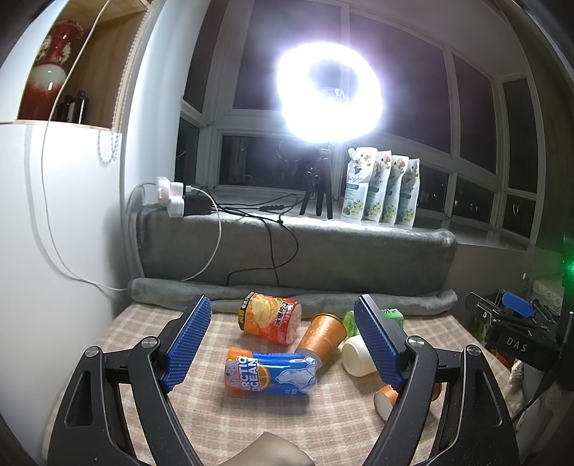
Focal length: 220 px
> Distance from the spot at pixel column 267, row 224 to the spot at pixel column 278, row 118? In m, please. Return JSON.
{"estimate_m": 0.855}
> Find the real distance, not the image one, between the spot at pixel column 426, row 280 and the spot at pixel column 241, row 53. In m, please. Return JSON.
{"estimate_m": 1.370}
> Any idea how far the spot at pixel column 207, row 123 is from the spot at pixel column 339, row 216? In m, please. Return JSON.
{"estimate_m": 0.854}
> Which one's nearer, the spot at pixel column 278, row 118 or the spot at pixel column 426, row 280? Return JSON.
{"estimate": "spot at pixel column 426, row 280"}
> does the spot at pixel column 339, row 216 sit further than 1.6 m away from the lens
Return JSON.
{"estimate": false}
